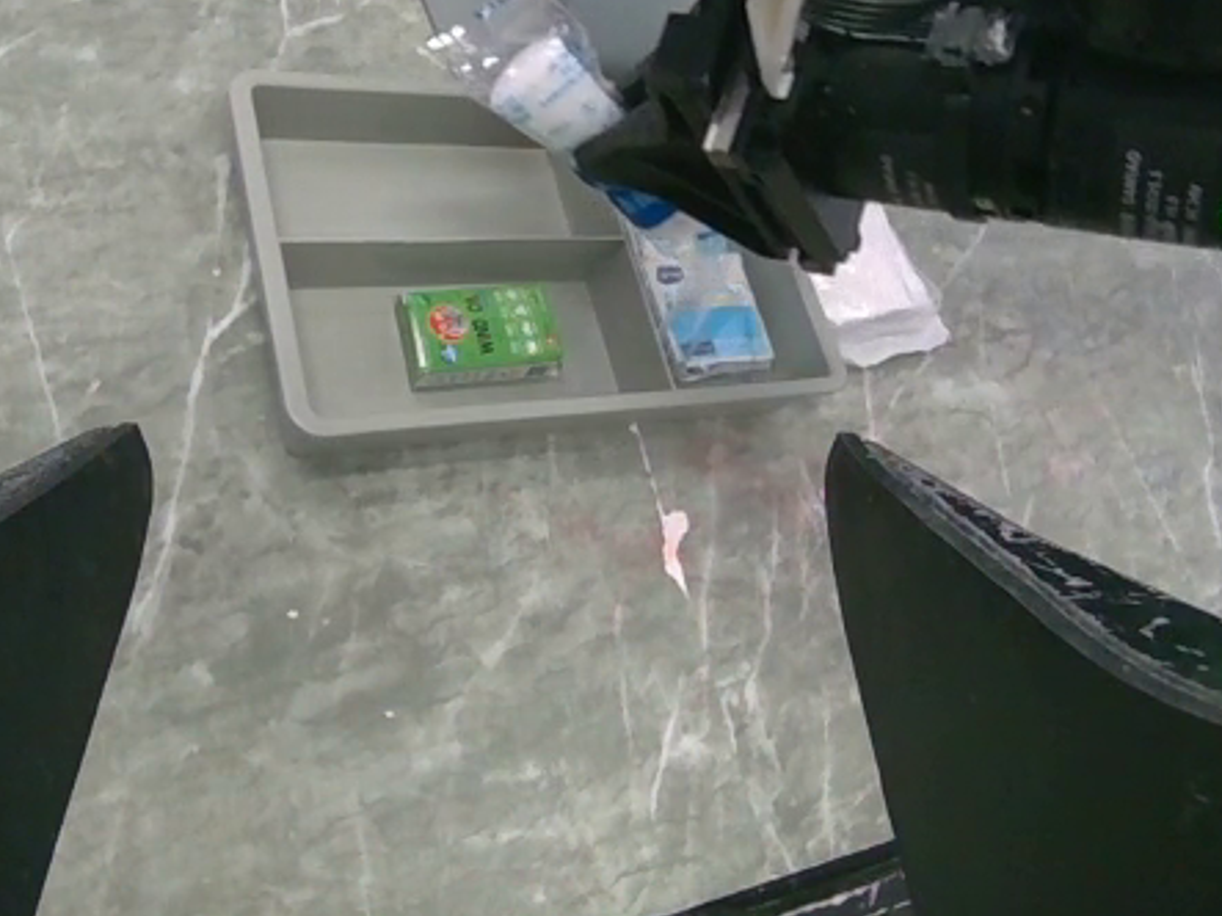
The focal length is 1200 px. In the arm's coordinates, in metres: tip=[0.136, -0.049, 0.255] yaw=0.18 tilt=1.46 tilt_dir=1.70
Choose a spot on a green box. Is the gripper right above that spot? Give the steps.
Green box: pixel (481, 332)
Where the gripper would land: (134, 790)
Gap right in the picture ≈ 0.091 m
Gap up in the picture ≈ 0.163 m
Picture right, in the arm's axes = (cos(yaw), sin(yaw)) = (cos(0.18), sin(0.18)) = (0.984, 0.179)
Picture up, in the arm's axes = (-sin(yaw), cos(yaw)) = (-0.179, 0.984)
Move = gap right · picture right + gap up · picture up = 0.091 · (0.984, 0.179) + 0.163 · (-0.179, 0.984) = (0.060, 0.177) m
Goal = tip + move = (0.136, -0.049) + (0.060, 0.177) = (0.196, 0.128) m
Length of the move = √(0.060² + 0.177²) = 0.187 m
Lined up (within 0.02 m)? 0.187 ≥ 0.02, so no
